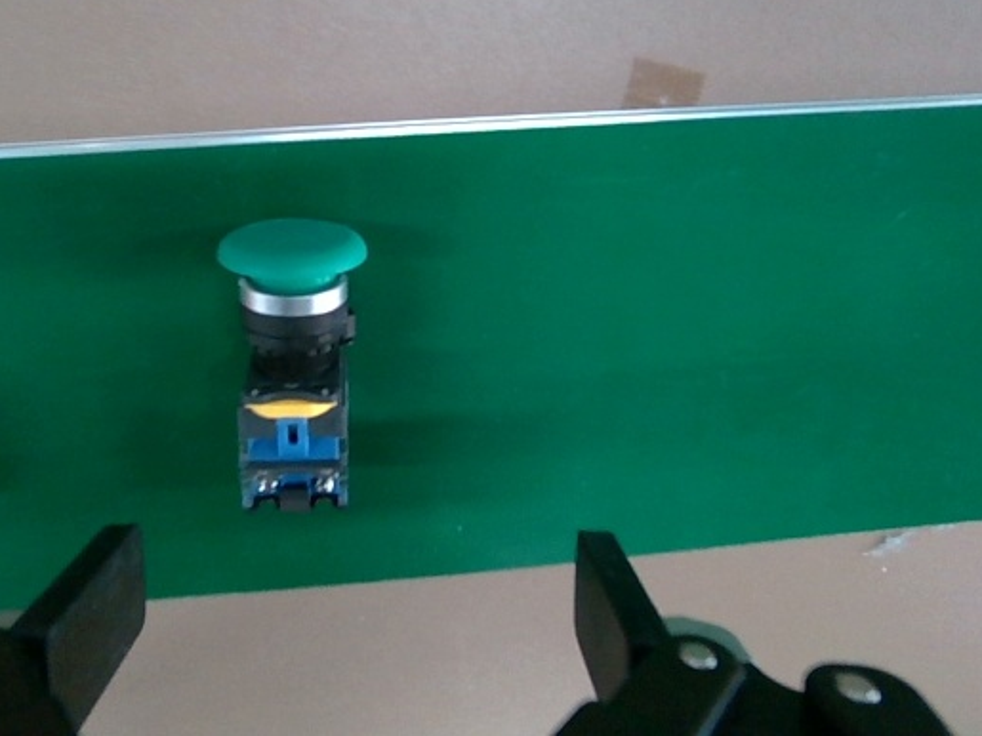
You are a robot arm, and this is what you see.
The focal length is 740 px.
the green tray @ [691, 330] forward distance from tips along the approach axis:
2.8 inches.
Fingers up or down in cam image for the green-capped button @ [288, 258]:
Up.
horizontal and vertical TCP correction for the green tray @ [691, 330]:
Right: 3.9 inches; up: 1.4 inches.
lateral move to align with the green-capped button @ [288, 258]:
Left: 0.8 inches.
the green-capped button @ [288, 258] forward distance from tips along the approach axis:
1.2 inches.
